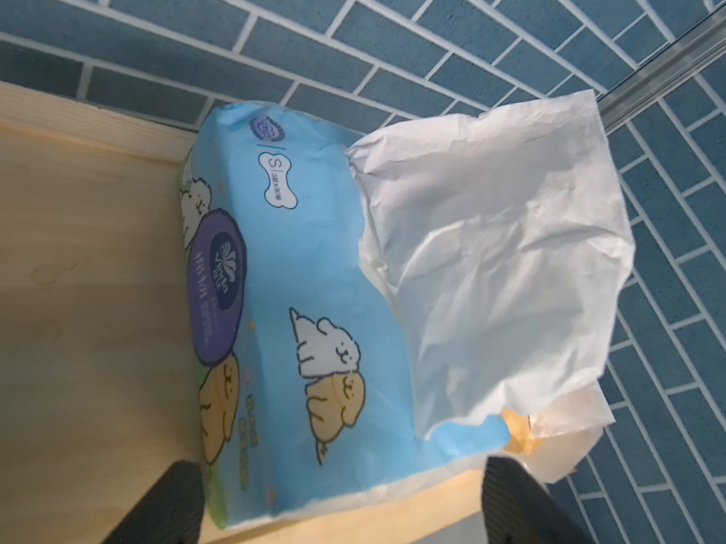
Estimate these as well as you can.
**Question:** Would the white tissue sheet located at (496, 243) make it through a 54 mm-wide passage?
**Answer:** no

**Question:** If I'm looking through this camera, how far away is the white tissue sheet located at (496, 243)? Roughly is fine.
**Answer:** 153 mm

